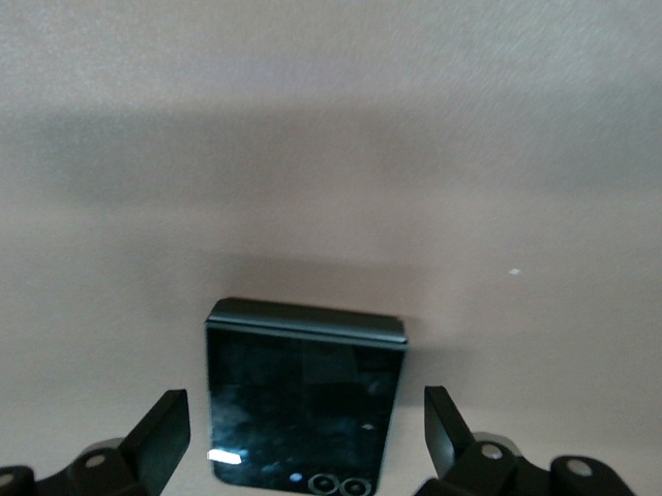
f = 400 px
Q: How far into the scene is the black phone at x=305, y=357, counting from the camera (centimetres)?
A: Around 14.3 cm
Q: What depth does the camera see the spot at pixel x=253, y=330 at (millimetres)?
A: Around 141 mm
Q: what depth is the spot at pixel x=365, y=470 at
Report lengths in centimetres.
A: Around 16.1 cm
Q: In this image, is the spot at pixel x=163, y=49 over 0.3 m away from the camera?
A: No
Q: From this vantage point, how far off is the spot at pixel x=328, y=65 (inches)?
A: Around 4.9 in
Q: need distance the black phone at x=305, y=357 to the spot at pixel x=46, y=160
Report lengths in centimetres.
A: Around 11.5 cm
